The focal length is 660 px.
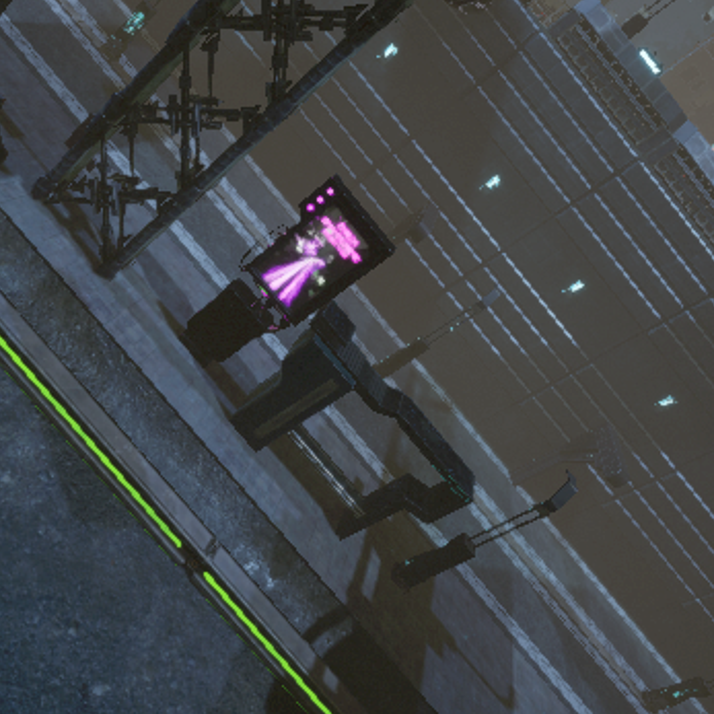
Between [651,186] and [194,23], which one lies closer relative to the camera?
[194,23]

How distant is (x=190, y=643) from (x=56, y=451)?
4.89 m

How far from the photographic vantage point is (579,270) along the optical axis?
27321mm

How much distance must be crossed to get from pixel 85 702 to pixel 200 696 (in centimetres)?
266

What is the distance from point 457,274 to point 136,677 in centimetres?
1980

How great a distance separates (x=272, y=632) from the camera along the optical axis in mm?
15370

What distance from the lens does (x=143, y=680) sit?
13061 millimetres

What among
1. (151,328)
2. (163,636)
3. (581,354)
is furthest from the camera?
(581,354)

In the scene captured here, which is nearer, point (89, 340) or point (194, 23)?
point (194, 23)

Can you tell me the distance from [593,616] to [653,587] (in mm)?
4511

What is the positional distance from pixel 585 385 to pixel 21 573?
76.8ft

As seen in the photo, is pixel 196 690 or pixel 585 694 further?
pixel 585 694

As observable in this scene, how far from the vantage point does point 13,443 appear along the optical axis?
13.1 meters

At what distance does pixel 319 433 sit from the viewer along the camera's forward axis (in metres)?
20.5

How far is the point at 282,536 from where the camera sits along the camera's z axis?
55.1ft

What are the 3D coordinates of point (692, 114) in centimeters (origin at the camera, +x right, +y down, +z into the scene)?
(2897, -2155, 5825)

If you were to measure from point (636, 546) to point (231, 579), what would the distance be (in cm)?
2294

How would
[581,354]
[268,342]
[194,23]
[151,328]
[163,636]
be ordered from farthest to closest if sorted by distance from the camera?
[581,354] > [268,342] > [151,328] > [163,636] > [194,23]

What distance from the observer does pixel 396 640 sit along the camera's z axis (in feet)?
60.0

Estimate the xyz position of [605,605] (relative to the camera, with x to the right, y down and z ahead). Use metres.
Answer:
(10.86, 10.78, 32.22)

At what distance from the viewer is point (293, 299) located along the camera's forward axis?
53.6ft

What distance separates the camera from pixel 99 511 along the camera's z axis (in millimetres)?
14037

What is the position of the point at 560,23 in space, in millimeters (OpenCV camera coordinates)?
(7413, -12363, 23679)
